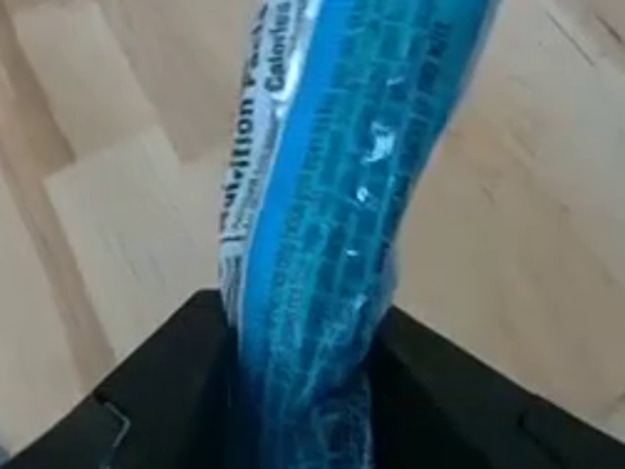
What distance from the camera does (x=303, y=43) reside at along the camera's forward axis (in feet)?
0.288

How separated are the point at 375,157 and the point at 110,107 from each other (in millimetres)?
203

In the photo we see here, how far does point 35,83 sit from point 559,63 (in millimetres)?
178

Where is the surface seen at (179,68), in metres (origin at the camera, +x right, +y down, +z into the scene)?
(-0.047, -0.058, 0.276)

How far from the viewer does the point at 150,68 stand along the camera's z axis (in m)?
0.277

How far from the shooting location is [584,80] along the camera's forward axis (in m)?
0.260

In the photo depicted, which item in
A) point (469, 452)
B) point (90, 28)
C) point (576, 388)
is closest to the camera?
point (469, 452)

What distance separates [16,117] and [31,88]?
13 millimetres

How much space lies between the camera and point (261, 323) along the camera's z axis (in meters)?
0.087

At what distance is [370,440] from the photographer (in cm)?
8.9

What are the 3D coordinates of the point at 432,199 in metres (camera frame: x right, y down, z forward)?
(0.035, -0.011, 0.246)

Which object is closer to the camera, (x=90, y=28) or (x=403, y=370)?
(x=403, y=370)

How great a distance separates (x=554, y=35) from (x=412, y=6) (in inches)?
7.78

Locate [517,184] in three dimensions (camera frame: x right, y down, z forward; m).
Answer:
(0.060, -0.015, 0.246)

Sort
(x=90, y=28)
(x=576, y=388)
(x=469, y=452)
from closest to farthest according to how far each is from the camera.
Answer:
(x=469, y=452), (x=576, y=388), (x=90, y=28)

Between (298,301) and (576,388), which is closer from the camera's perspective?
(298,301)

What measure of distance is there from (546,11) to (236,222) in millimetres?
213

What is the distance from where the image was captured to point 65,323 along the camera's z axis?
0.238m

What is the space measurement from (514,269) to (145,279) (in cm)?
10.8

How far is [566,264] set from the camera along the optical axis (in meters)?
0.235

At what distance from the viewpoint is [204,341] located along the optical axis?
3.45 inches

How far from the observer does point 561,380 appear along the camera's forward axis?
221 millimetres

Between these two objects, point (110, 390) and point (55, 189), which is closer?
point (110, 390)
